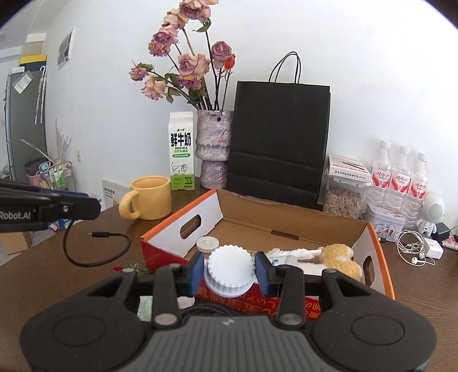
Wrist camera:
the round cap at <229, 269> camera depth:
125 mm
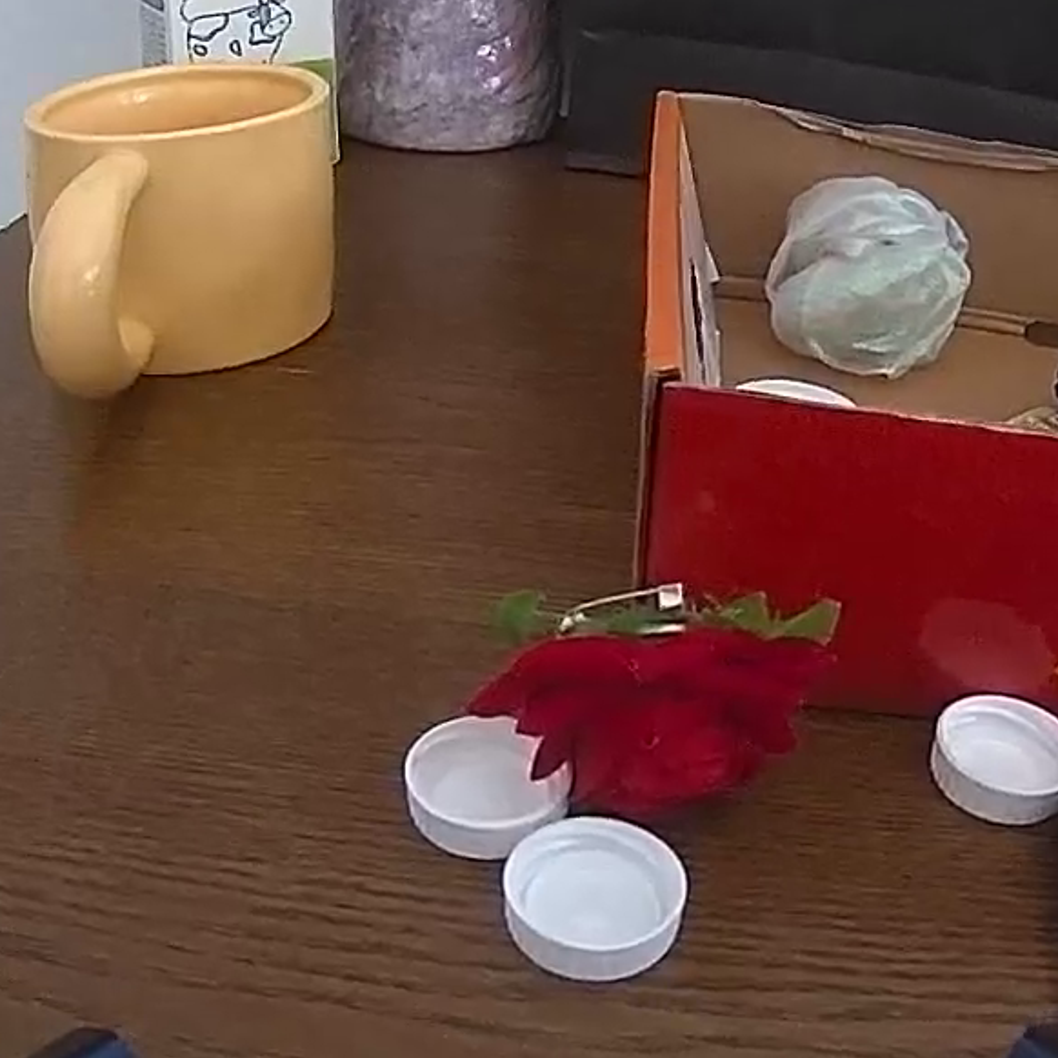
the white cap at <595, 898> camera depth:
223 mm
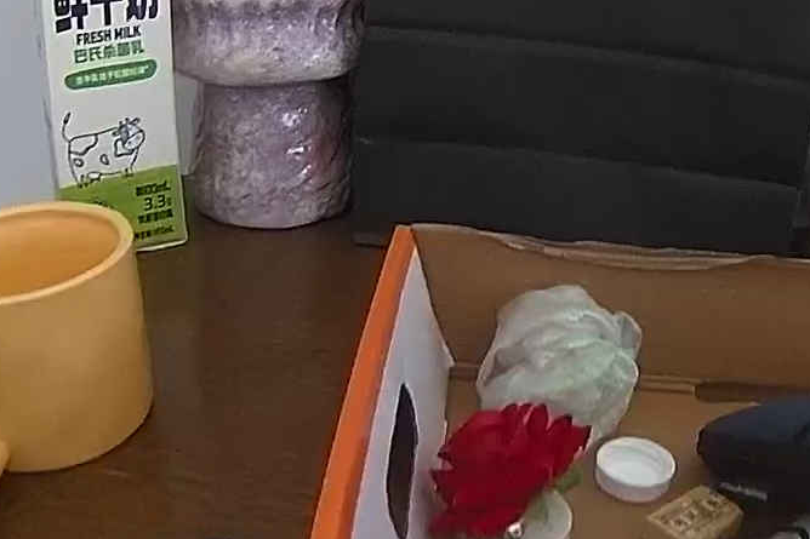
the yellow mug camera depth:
289 mm
